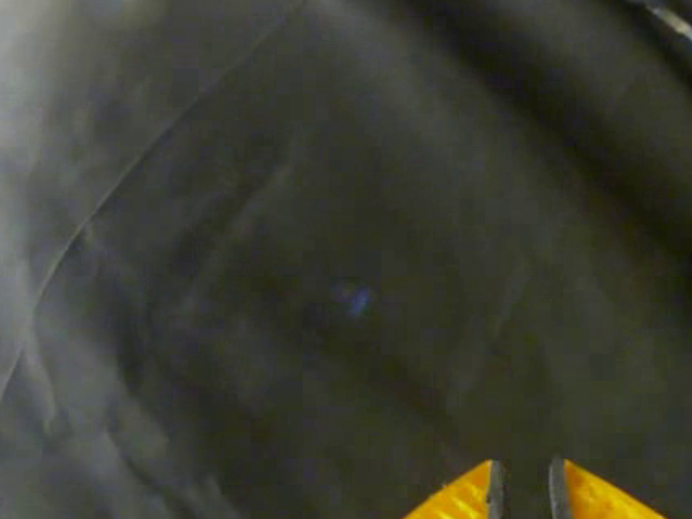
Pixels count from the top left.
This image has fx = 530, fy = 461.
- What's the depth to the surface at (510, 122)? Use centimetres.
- It's roughly 52.7 centimetres from the lens.
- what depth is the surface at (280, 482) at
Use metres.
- 0.457 metres.
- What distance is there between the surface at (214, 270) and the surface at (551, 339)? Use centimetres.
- Around 33.1 centimetres, point to point.
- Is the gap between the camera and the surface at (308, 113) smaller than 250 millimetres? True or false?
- false
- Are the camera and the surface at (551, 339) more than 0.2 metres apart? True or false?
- true
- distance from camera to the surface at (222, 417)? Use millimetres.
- The surface at (222, 417) sits about 473 millimetres away.
